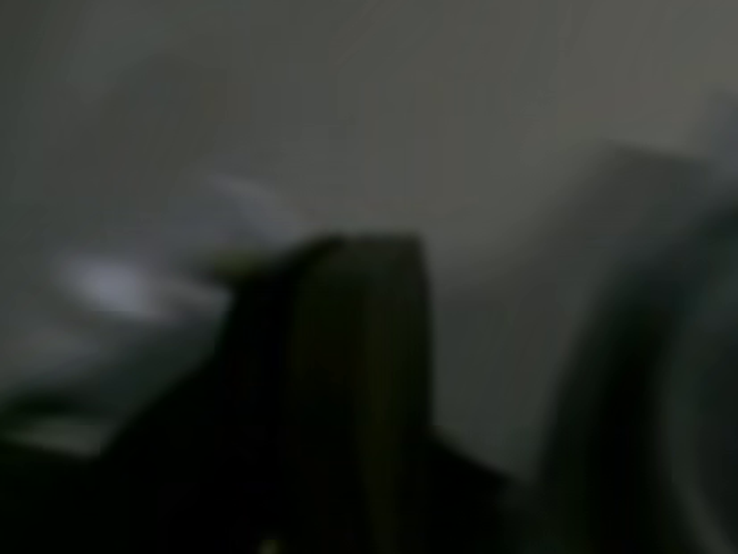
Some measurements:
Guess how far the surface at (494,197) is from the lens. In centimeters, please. 25.8 centimeters
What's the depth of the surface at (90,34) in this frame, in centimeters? 29.6 centimeters
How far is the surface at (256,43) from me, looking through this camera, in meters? 0.287 meters
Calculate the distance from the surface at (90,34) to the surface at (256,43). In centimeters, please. 4.5 centimeters
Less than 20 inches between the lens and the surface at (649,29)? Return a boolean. true
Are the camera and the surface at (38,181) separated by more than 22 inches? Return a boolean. false
